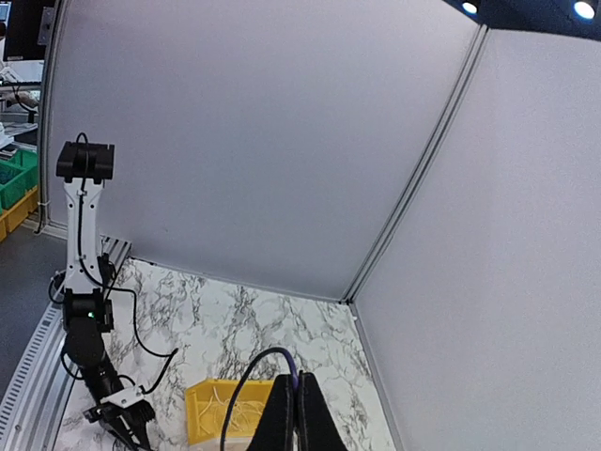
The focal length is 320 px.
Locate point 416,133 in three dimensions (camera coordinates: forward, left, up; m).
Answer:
(0.828, -0.341, 0.246)

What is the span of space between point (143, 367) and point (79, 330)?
11.04 inches

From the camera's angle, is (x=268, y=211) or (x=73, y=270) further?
(x=268, y=211)

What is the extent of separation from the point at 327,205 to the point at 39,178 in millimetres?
841

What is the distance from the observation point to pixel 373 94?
0.760 m

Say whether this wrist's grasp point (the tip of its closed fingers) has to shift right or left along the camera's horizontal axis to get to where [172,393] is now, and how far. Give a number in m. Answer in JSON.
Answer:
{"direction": "left", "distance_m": 0.244}

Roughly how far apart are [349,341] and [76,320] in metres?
0.724

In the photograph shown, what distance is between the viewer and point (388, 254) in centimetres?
94.6

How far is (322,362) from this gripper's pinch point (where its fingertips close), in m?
0.756

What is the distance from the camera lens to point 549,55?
0.472 m

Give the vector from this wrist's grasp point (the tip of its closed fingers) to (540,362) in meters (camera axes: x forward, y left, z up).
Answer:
(0.300, -0.410, -0.179)

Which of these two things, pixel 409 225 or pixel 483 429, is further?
pixel 409 225

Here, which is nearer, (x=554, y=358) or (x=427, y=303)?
(x=554, y=358)

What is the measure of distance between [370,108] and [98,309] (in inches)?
29.34

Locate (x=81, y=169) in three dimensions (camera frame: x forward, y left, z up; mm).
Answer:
(425, 328, 83)

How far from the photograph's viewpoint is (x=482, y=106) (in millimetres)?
678

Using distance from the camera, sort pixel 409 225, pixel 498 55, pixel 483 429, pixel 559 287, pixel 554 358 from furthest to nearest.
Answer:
pixel 409 225 > pixel 498 55 > pixel 483 429 > pixel 559 287 > pixel 554 358

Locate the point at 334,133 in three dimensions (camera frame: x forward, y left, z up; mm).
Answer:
(805, -108, 229)

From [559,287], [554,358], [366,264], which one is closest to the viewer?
[554,358]

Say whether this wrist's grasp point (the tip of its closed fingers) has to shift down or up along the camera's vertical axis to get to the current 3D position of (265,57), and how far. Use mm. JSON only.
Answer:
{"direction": "up", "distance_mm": 437}

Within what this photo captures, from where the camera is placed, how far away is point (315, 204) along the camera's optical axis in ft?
2.965

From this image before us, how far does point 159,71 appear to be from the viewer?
669 millimetres

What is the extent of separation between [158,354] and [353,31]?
86.5 cm

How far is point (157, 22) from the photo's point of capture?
60.7 centimetres

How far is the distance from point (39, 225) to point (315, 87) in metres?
0.878

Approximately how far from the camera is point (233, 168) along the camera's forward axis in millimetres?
821

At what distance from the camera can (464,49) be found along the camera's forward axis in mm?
709
